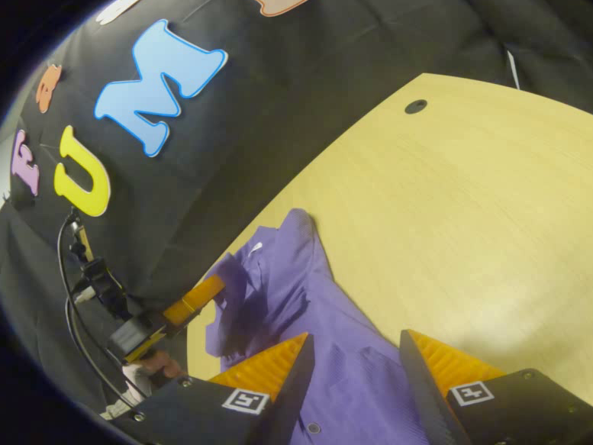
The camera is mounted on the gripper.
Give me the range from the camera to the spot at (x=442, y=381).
7.0 centimeters.
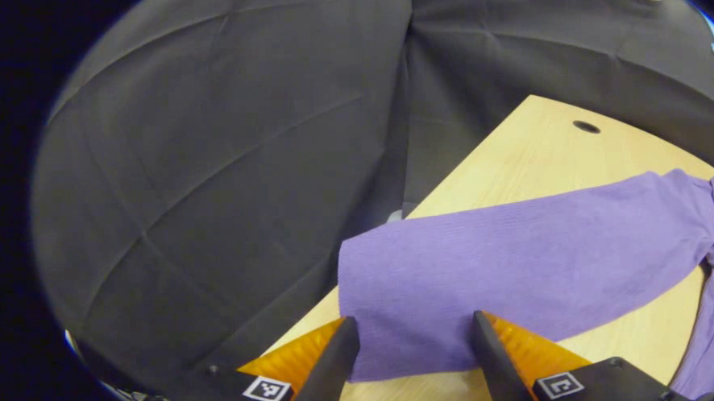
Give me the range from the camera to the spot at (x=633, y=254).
10.8 centimeters.
